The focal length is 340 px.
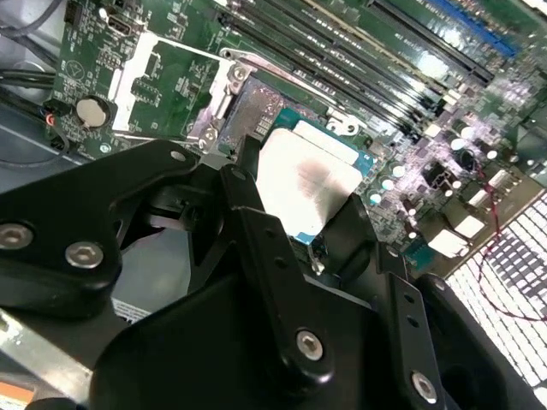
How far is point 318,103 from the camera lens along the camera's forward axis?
8.86 inches

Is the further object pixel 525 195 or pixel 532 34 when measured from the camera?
pixel 525 195

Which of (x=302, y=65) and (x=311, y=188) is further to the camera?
(x=302, y=65)

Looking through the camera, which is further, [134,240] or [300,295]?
[134,240]

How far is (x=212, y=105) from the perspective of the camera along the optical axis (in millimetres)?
221

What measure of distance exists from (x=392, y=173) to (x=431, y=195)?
0.135 feet

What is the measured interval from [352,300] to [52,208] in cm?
7.4

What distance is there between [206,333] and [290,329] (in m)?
0.016

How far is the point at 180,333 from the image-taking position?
0.060m

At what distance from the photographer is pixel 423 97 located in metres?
0.217

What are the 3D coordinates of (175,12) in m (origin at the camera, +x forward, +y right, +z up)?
(0.202, -0.059, 0.116)

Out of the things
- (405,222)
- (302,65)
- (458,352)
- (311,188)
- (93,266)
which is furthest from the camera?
(405,222)

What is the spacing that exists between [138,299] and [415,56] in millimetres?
220

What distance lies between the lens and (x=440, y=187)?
25.1cm

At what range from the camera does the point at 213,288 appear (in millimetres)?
73

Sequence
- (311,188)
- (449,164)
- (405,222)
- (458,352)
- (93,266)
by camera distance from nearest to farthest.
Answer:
(93,266), (458,352), (311,188), (449,164), (405,222)

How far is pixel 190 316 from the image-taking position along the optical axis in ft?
0.211

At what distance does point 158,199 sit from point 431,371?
82mm

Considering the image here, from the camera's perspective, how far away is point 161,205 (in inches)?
4.00

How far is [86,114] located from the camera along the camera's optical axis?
0.765 ft

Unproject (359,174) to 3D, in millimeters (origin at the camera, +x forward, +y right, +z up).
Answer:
(141, 36, 13)

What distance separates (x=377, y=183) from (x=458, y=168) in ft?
0.189

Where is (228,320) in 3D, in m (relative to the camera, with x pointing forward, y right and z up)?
(0.068, -0.009, -0.023)
